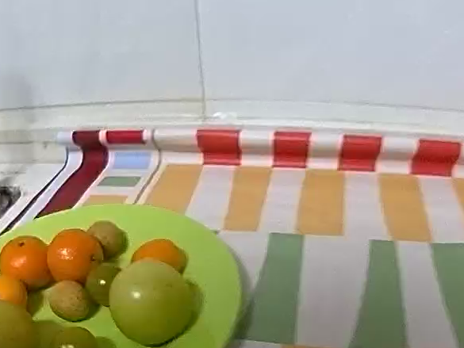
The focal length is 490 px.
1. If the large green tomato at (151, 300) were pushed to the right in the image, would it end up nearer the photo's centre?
yes
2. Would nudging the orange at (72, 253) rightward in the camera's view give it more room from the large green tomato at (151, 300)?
no
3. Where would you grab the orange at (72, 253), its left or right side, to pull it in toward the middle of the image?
right
